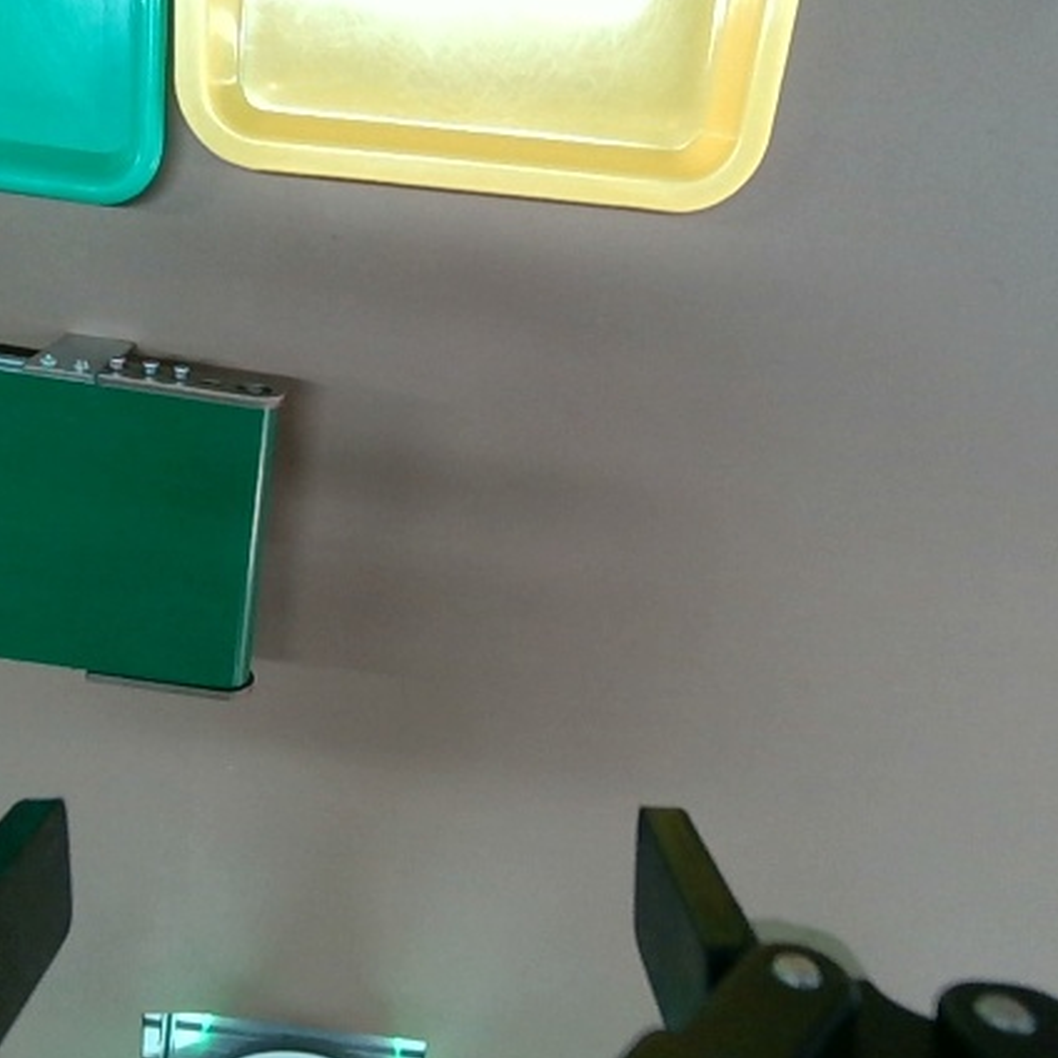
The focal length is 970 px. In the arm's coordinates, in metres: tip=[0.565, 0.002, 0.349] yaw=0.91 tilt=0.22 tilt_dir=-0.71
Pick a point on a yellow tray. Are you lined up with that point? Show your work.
Yellow tray: at (515, 36)
Spot straight below the gripper: (405, 366)
Offset right in the picture ≈ 0.052 m
Offset up in the picture ≈ 0.155 m
Picture right, in the arm's axes = (cos(yaw), sin(yaw)) = (cos(0.91), sin(0.91)) = (0.614, 0.790)
Picture up, in the arm's axes = (-sin(yaw), cos(yaw)) = (-0.790, 0.614)
Move = offset right × picture right + offset up × picture up = 0.052 × (0.614, 0.790) + 0.155 × (-0.790, 0.614) = (-0.091, 0.136) m
Target = tip + move = (0.565, 0.002) + (-0.091, 0.136) = (0.474, 0.138) m
Length of the move = √((-0.091)² + 0.136²) = 0.164 m
Lined up (within 0.02 m)? 0.164 ≥ 0.02, so no
